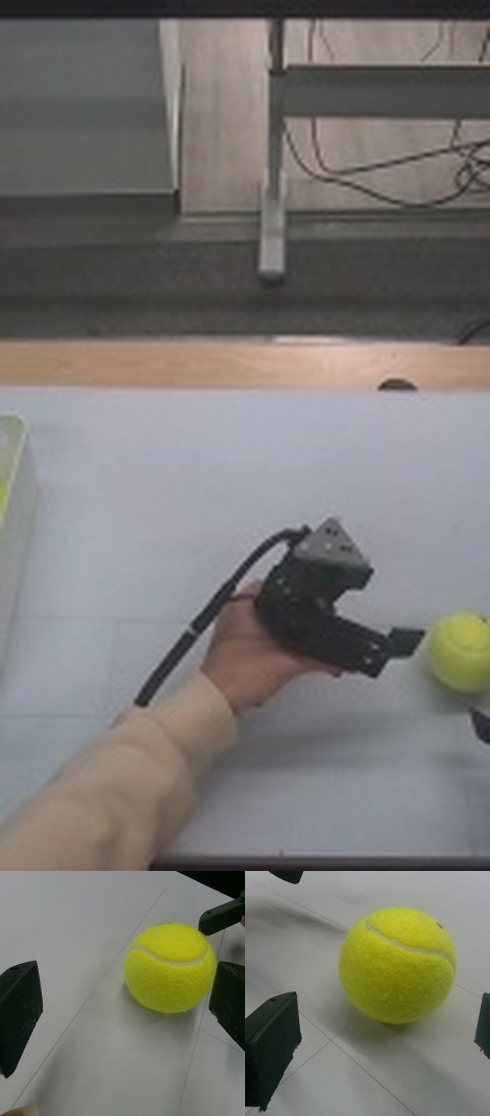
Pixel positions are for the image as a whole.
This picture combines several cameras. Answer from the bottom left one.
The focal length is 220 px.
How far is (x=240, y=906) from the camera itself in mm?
187

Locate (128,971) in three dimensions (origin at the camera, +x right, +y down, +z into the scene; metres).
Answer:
(0.004, -0.016, 0.159)

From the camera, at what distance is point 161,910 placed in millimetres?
273

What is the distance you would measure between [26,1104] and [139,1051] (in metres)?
0.08

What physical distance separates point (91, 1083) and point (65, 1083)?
0.02 m

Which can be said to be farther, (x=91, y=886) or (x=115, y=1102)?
(x=91, y=886)

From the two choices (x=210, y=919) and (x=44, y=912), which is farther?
(x=44, y=912)

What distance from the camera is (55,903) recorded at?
0.22 meters

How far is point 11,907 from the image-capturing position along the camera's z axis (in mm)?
203

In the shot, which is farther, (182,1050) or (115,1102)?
(182,1050)

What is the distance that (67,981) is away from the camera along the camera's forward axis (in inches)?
6.95

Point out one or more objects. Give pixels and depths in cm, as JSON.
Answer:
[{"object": "ball", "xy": [170, 966], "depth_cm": 13.9}]

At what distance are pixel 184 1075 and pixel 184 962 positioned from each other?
0.08 m

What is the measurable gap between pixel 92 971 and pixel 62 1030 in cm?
6.0

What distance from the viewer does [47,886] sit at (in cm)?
23.6

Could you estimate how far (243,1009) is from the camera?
0.09m

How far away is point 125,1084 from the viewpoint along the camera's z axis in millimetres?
146

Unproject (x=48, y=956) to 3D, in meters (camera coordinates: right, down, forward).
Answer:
(-0.063, -0.032, 0.185)
